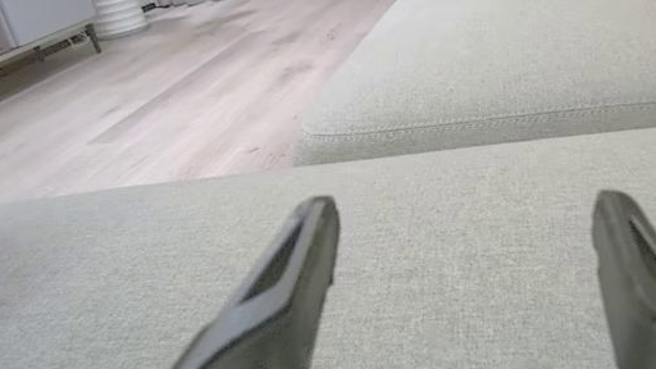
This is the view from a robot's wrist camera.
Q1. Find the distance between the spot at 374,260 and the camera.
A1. 33.3 cm.

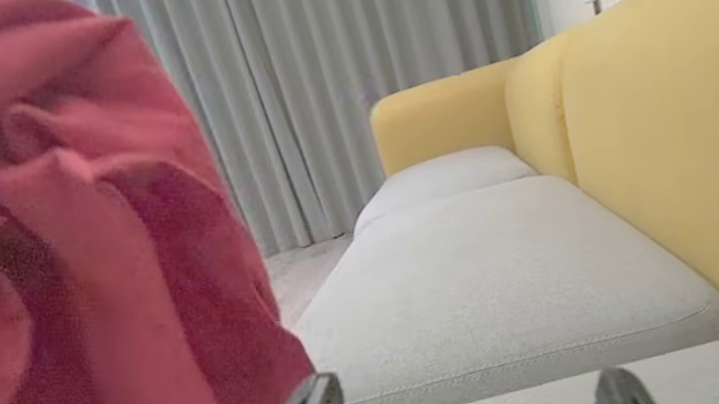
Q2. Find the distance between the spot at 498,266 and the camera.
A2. 81.0 cm.

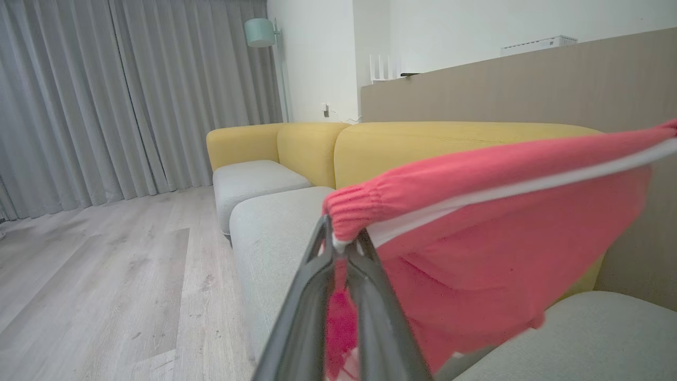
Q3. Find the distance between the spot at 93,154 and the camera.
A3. 252.1 cm.

